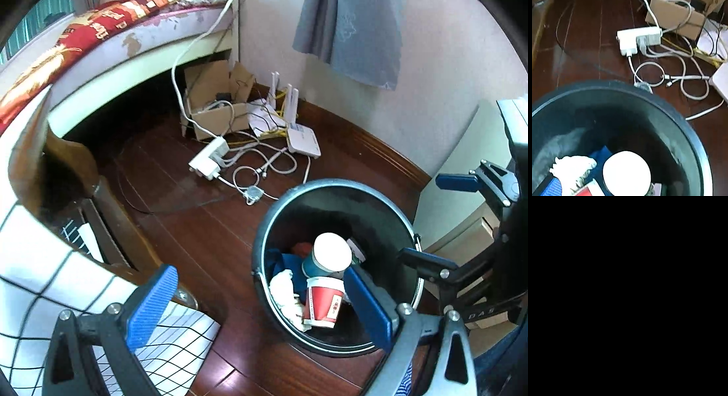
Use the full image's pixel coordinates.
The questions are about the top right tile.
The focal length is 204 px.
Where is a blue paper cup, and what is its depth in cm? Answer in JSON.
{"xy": [625, 176], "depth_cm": 29.0}
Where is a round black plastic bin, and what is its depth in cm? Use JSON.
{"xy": [690, 142], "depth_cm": 23.1}
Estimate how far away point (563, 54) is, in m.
0.568
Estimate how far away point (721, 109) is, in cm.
56.0
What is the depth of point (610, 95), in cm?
25.8
